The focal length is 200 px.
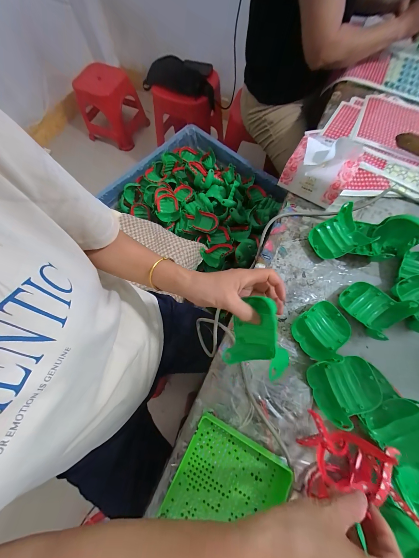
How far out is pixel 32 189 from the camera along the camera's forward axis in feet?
0.619

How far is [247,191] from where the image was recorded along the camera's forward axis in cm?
79.1

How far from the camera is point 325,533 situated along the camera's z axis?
0.580ft

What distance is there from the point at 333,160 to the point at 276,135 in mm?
408

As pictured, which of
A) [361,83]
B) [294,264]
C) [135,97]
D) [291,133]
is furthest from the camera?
[135,97]

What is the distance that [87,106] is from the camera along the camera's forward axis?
4.316ft

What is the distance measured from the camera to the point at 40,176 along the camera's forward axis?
0.637ft

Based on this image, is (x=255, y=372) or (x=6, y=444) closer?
(x=6, y=444)

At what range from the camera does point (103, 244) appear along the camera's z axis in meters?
0.301

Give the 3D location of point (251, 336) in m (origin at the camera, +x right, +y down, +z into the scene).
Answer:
(0.062, 0.085, 0.293)

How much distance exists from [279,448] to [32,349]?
14.68 inches

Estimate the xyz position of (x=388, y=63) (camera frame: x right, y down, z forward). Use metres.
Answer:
(0.466, -0.563, 0.518)

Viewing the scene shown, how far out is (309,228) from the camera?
0.438 metres

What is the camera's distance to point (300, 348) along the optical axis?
14.42 inches

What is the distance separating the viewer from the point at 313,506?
198 mm

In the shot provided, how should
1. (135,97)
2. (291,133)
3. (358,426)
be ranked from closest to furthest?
(358,426) < (291,133) < (135,97)

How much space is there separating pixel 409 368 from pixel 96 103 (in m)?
1.891

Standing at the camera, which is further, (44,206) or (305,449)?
(305,449)

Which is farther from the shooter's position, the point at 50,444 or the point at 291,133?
the point at 291,133

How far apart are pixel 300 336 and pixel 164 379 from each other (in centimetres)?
81.1

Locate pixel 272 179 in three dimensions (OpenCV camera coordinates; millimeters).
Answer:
(242, -384, 766)

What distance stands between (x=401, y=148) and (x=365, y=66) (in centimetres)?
25.1

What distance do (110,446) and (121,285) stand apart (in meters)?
0.359
